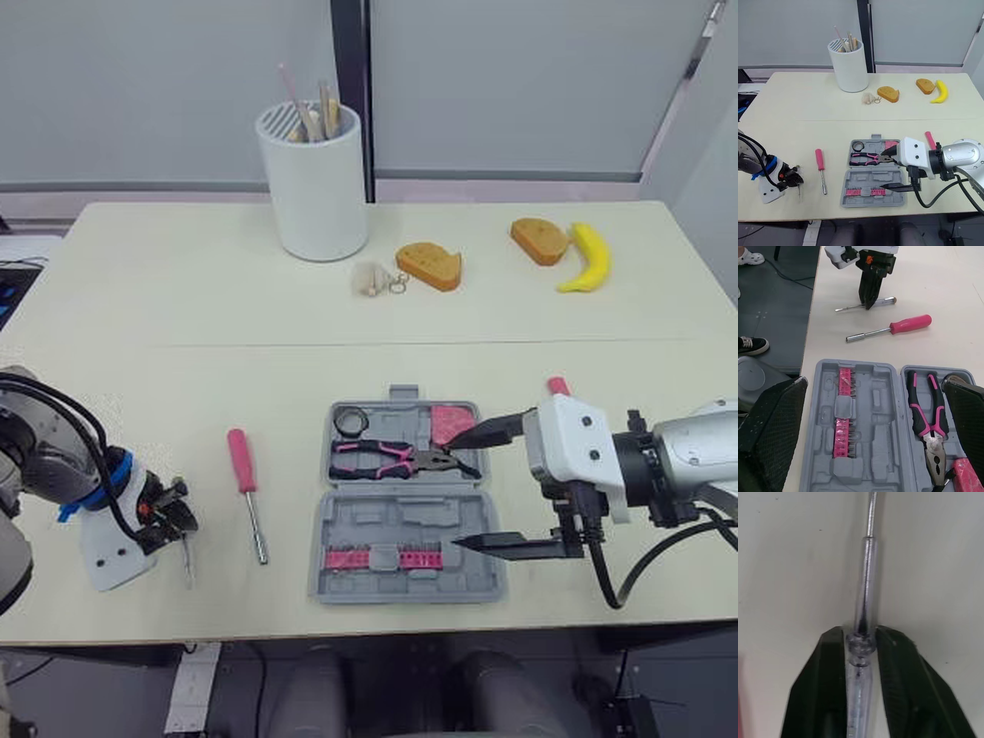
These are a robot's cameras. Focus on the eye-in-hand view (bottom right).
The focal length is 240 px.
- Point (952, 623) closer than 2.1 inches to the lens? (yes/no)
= no
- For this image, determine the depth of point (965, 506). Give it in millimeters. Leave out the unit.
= 86
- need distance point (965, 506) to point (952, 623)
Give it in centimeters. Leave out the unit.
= 4.4
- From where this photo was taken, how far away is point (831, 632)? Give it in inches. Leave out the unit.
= 3.2
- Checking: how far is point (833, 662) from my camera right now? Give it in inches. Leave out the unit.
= 2.8
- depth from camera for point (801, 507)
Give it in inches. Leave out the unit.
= 3.5
